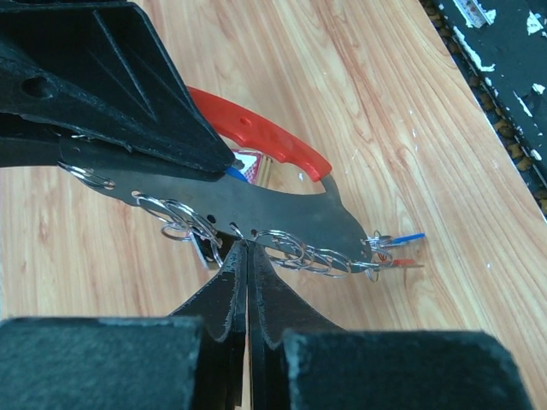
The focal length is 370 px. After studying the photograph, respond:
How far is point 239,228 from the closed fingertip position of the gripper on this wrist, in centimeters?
1.2

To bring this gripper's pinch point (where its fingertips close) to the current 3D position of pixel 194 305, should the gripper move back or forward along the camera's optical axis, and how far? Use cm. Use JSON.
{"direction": "back", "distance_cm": 6.3}

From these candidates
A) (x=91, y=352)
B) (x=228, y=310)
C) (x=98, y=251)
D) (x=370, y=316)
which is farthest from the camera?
(x=98, y=251)

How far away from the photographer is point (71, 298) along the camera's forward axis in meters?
0.47

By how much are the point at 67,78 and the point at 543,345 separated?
0.28m

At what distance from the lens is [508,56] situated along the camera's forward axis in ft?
0.83

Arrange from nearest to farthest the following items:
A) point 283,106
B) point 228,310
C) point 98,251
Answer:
point 228,310, point 283,106, point 98,251

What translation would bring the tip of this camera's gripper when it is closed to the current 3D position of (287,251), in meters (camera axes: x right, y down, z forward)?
(0.016, 0.002, 0.017)

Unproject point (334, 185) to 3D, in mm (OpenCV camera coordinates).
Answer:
(34, -11, 209)

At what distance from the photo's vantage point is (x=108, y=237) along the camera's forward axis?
1.462 ft

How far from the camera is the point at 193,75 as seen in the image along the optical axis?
40.8cm

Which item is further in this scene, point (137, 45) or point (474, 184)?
point (474, 184)

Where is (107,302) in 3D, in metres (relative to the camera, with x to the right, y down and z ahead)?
(-0.199, 0.117, 0.428)

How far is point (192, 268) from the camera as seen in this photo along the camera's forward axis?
365 millimetres

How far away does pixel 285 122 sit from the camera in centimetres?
33.5

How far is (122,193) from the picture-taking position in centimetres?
13.3

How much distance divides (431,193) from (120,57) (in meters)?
0.21

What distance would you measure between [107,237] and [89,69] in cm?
34.9

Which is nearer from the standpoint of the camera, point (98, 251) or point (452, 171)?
point (452, 171)

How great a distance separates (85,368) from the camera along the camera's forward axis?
0.03 m

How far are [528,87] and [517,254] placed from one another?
0.349 feet

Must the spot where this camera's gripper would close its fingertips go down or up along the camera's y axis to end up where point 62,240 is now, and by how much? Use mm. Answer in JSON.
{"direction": "down", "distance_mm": 31}

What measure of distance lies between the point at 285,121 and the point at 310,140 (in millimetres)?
33

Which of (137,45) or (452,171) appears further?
(452,171)

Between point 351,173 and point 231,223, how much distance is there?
16.4 cm

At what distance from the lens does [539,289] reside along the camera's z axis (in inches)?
8.78

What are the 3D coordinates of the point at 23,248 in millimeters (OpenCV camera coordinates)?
(-396, 70, 557)
